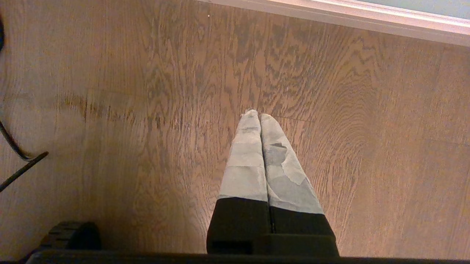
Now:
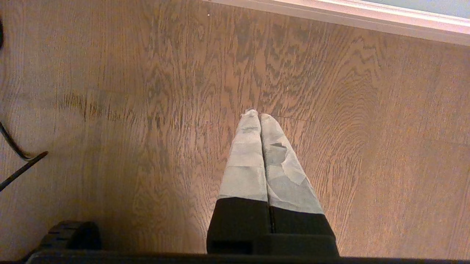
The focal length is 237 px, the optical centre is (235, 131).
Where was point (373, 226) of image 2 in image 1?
[373, 226]
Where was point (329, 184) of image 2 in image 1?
[328, 184]
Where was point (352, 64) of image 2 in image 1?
[351, 65]
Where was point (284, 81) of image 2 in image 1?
[283, 82]
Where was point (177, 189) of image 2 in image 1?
[177, 189]
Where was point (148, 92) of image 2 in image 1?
[148, 93]
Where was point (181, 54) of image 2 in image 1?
[181, 55]
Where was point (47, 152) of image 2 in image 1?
[47, 153]
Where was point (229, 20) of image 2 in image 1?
[229, 21]
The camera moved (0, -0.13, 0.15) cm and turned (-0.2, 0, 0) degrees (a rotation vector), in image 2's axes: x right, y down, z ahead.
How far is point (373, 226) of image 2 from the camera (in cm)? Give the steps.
In image 1: (373, 226)
Lens distortion: small
Without the rotation = (373, 226) rotated by (0.2, 0, 0) degrees = (373, 225)
Disparity in y = 225 - 226 = -1 px, too small to triangulate
Depth by eye ≈ 56.8 cm
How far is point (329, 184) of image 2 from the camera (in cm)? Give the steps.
In image 1: (328, 184)
Lens distortion: small
Without the rotation = (328, 184) rotated by (0.2, 0, 0) degrees = (328, 183)
Disparity in x = 328 - 329 = -1 px, too small to triangulate
Depth by eye ≈ 55.2 cm
